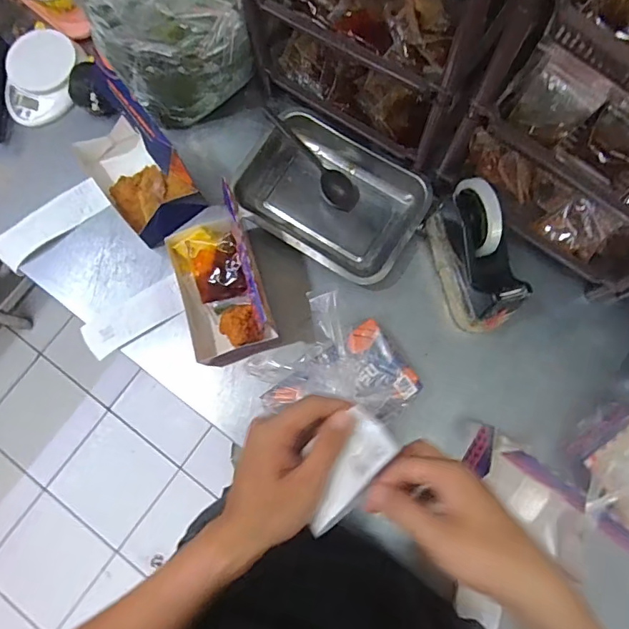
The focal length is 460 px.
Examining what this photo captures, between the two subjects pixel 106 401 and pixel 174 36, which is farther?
pixel 106 401

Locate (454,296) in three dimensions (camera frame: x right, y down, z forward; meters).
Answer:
(0.198, -0.026, 0.651)

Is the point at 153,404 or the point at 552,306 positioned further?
the point at 153,404

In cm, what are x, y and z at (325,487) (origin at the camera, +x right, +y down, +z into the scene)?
(0.9, 13.8, 37.0)

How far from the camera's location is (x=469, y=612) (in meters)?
0.361

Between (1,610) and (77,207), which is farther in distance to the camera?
(1,610)

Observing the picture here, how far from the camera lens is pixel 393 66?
1.754ft

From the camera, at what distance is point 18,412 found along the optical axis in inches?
60.89

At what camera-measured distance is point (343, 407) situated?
377 millimetres

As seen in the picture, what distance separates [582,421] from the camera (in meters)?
0.613

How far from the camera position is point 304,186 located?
0.678m

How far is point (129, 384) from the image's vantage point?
1.539m

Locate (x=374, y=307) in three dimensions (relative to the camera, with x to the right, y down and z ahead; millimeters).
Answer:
(87, -10, 665)

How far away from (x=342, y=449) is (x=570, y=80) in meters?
0.442

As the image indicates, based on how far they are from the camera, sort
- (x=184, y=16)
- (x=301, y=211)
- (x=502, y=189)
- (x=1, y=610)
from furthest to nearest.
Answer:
(x=1, y=610)
(x=301, y=211)
(x=502, y=189)
(x=184, y=16)

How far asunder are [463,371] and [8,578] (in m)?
1.563

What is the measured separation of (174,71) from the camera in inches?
24.60

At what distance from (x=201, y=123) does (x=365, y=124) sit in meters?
0.261

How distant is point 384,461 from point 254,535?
11.9cm

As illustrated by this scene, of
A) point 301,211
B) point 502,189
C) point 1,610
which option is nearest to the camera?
point 502,189

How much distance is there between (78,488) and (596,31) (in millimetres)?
1664

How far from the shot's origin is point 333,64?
674mm

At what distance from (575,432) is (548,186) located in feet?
1.120
